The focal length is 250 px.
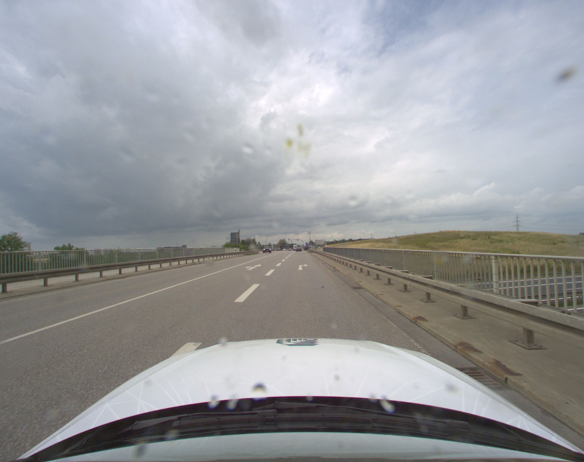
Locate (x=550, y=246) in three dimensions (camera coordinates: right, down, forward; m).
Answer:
(70.20, 4.30, 68.21)

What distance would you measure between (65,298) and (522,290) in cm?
1160

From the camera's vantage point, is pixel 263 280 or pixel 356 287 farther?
pixel 263 280

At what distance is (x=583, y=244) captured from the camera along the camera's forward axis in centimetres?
7033

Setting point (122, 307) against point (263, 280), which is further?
point (263, 280)

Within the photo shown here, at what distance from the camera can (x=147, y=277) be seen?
44.3 feet

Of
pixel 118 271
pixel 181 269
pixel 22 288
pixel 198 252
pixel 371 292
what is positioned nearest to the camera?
pixel 371 292

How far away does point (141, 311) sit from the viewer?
20.1 ft

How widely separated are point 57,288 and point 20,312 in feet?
14.2

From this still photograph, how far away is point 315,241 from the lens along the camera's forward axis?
57935 mm

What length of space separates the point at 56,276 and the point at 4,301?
2339mm

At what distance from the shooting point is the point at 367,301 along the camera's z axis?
6.71 metres

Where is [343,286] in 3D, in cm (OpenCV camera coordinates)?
(192, 202, 930)

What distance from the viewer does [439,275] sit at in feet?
23.5

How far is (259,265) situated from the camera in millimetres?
20385

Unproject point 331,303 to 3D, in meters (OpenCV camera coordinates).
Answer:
(1.04, 1.89, 6.60)

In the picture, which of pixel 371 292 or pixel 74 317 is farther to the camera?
pixel 371 292

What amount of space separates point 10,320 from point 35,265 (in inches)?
346

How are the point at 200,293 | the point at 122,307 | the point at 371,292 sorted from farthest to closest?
1. the point at 200,293
2. the point at 371,292
3. the point at 122,307

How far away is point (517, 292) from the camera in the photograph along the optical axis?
4.52 metres

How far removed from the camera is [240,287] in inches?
373

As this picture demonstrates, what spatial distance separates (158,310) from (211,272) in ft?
31.5

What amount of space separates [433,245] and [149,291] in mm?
74450
